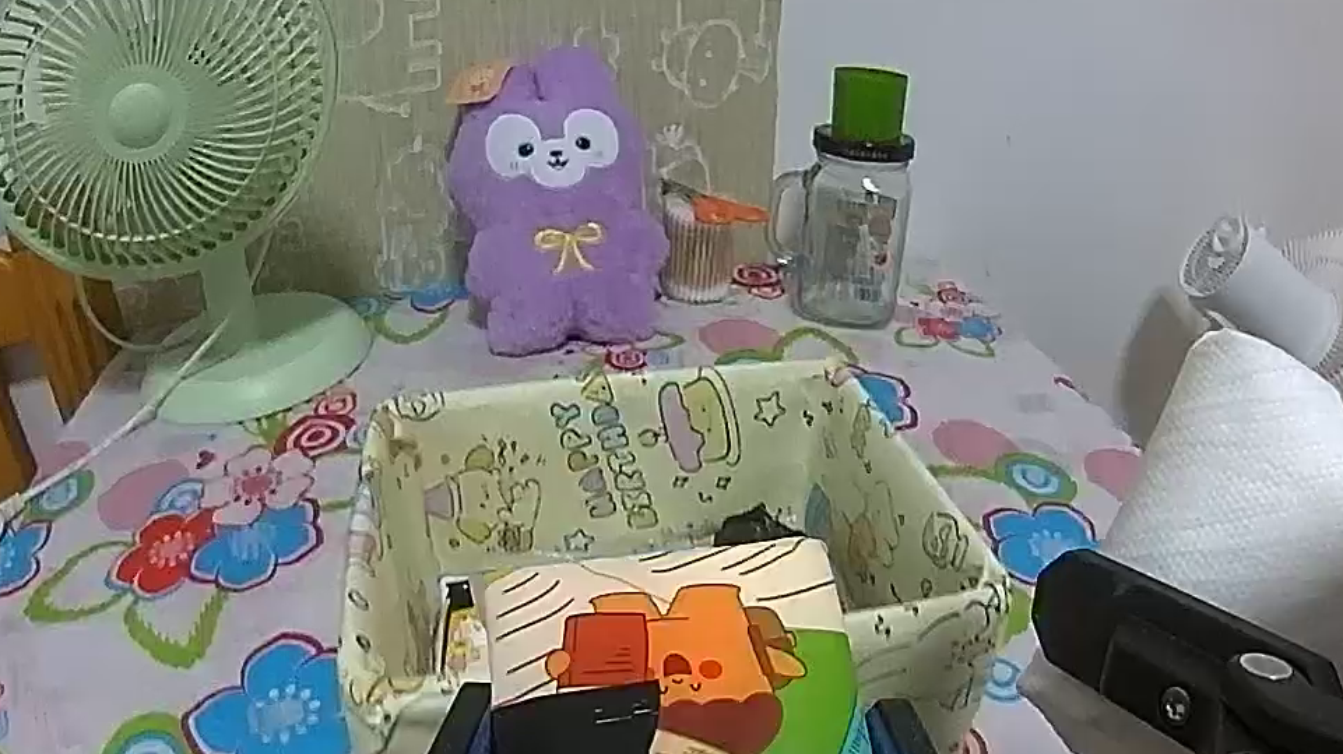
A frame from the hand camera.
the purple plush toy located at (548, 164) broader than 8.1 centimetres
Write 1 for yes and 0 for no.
1

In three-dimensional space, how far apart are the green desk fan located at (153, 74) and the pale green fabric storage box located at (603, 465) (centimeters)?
30.3 centimetres

